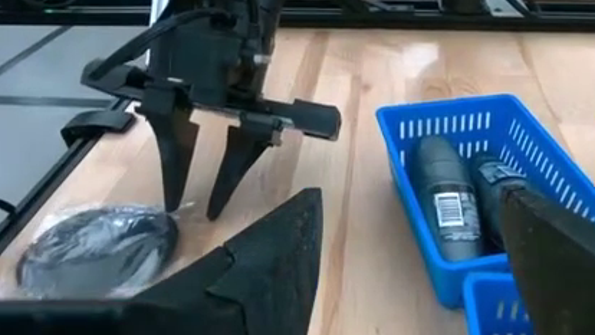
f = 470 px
**Question:** Which half of the photo, left or right, would you crop off to get rid of the dark bottle at (446,199)?
**Answer:** right

**Question:** Stitching this image onto the left end of a panorama, would the dark bottle at (446,199) sit nearer the stitch line than the far edge?
**Answer:** yes

**Question:** Which side should I shove the blue tray at (522,153) from, right or left, so it slides out of the frame across the closer side edge?
**Answer:** left

